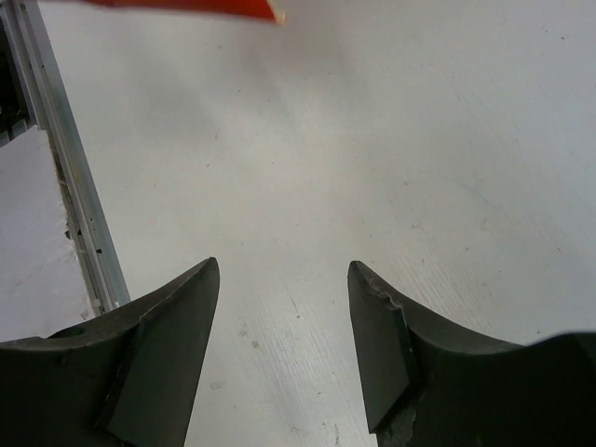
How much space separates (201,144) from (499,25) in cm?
31.7

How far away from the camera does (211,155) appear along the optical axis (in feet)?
1.28

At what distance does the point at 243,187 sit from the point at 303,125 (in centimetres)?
8.8

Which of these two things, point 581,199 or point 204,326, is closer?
point 204,326

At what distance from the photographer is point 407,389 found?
0.07 meters

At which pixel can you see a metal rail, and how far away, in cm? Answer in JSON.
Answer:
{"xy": [84, 214], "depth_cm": 42.2}

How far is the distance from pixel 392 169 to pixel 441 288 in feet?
0.38

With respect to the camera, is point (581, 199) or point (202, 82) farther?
point (202, 82)

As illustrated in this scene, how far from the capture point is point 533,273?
292 millimetres

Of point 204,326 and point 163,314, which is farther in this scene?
point 204,326

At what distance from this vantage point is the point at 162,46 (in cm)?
44.0

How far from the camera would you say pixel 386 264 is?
1.058ft

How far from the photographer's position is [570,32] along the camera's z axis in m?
0.32

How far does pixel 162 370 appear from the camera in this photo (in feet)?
0.29

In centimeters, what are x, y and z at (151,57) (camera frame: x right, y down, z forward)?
(-17.9, -20.9, 44.0)

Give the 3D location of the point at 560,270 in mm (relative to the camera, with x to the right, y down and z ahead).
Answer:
(209, 33, 288)

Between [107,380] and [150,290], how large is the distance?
1.094 ft

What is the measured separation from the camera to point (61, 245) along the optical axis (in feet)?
1.34
